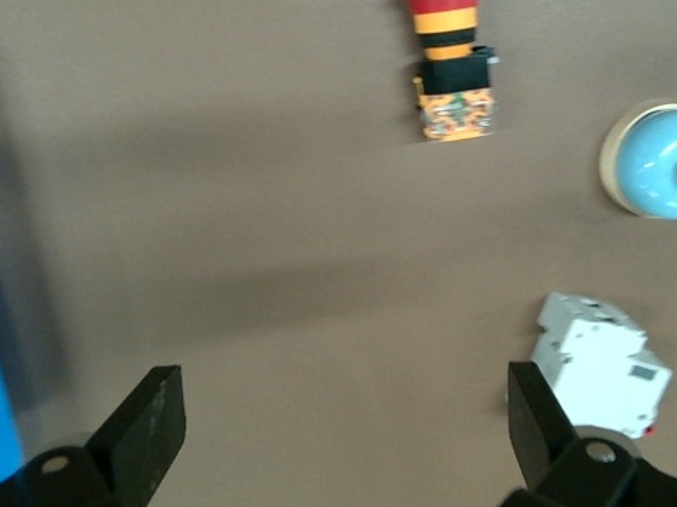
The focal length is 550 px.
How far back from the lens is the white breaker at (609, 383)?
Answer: Approx. 30.0 centimeters
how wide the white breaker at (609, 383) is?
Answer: Approx. 7.3 centimeters
